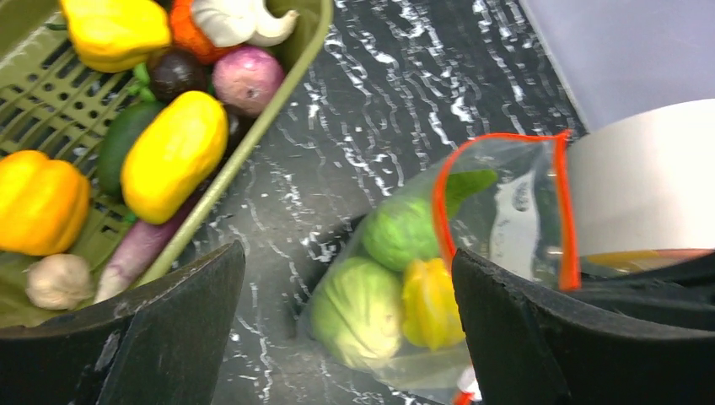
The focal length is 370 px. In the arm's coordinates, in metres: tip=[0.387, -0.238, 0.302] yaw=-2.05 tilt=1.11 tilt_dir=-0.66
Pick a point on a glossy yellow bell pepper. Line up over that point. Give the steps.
Glossy yellow bell pepper: at (117, 29)
Spot straight below the gripper: (264, 270)
Error right in the image ≈ -0.156 m
Error up in the image ≈ 0.219 m
Image right, in the arm's axes = (cos(yaw), sin(yaw)) = (cos(-2.05), sin(-2.05)) = (-0.461, -0.887)
Image up, in the arm's axes = (-sin(yaw), cos(yaw)) = (0.887, -0.461)
Move = error right × image right + error up × image up = -0.156 × (-0.461, -0.887) + 0.219 × (0.887, -0.461) = (0.266, 0.037) m
Target = tip + move = (0.387, -0.238) + (0.266, 0.037) = (0.653, -0.201) m
Length of the move = √(0.266² + 0.037²) = 0.269 m
Lined up already (within 0.02 m)? 0.269 ≥ 0.02, so no
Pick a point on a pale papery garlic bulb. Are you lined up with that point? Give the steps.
Pale papery garlic bulb: at (61, 286)
Spot straight below the gripper: (264, 270)
Error right in the image ≈ -0.173 m
Error up in the image ≈ -0.018 m
Image right, in the arm's axes = (cos(yaw), sin(yaw)) = (cos(-2.05), sin(-2.05)) = (-0.461, -0.887)
Image up, in the arm's axes = (-sin(yaw), cos(yaw)) = (0.887, -0.461)
Move = error right × image right + error up × image up = -0.173 × (-0.461, -0.887) + (-0.018) × (0.887, -0.461) = (0.064, 0.162) m
Target = tip + move = (0.387, -0.238) + (0.064, 0.162) = (0.451, -0.076) m
Length of the move = √(0.064² + 0.162²) = 0.174 m
Lined up (within 0.02 m)? 0.174 ≥ 0.02, so no
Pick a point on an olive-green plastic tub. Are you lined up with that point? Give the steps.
Olive-green plastic tub: at (63, 100)
Spot straight below the gripper: (264, 270)
Error right in the image ≈ -0.214 m
Error up in the image ≈ 0.168 m
Image right, in the arm's axes = (cos(yaw), sin(yaw)) = (cos(-2.05), sin(-2.05)) = (-0.461, -0.887)
Image up, in the arm's axes = (-sin(yaw), cos(yaw)) = (0.887, -0.461)
Move = error right × image right + error up × image up = -0.214 × (-0.461, -0.887) + 0.168 × (0.887, -0.461) = (0.248, 0.112) m
Target = tip + move = (0.387, -0.238) + (0.248, 0.112) = (0.635, -0.126) m
Length of the move = √(0.248² + 0.112²) = 0.272 m
Lined up (within 0.02 m)? 0.272 ≥ 0.02, so no
